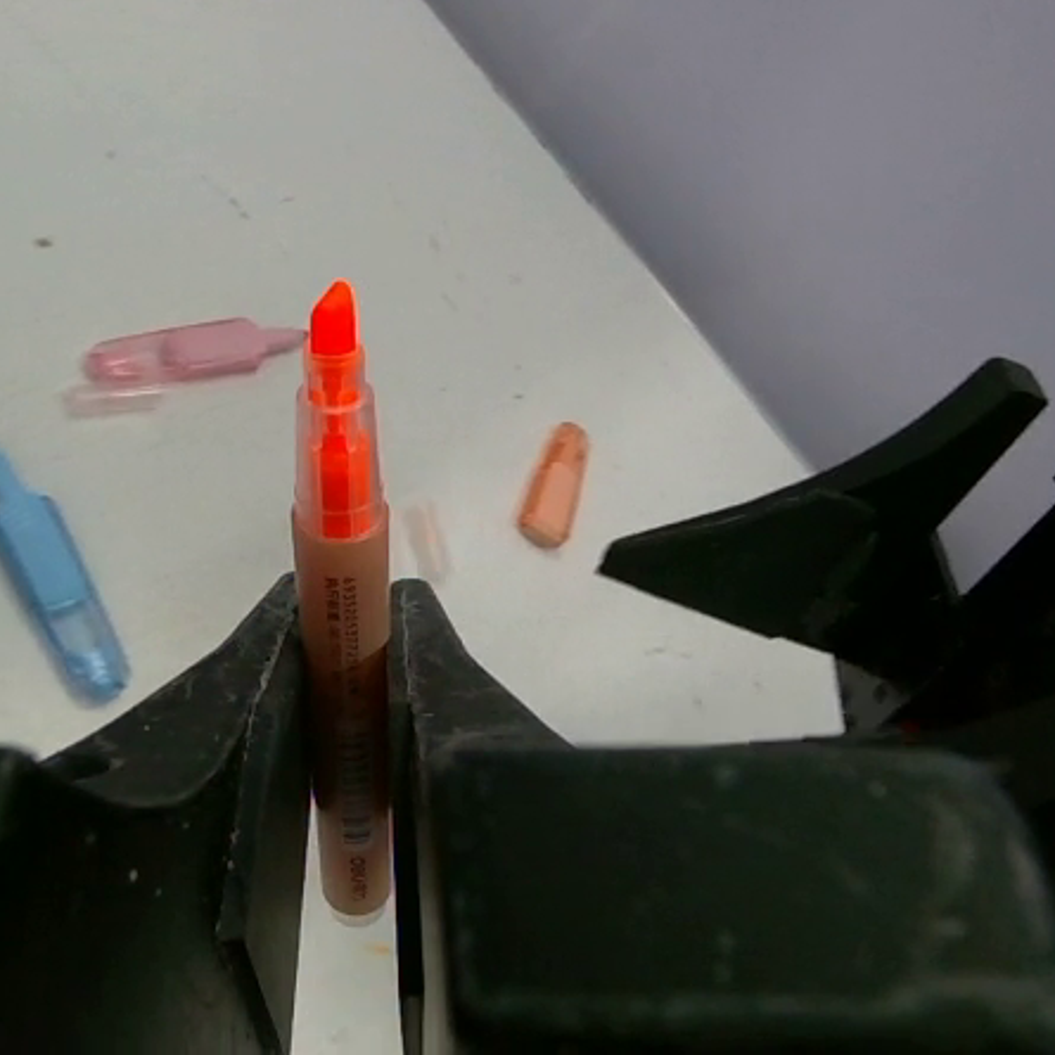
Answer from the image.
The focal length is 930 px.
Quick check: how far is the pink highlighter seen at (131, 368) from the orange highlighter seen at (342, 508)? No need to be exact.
344 millimeters
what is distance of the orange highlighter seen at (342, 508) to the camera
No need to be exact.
98 millimeters
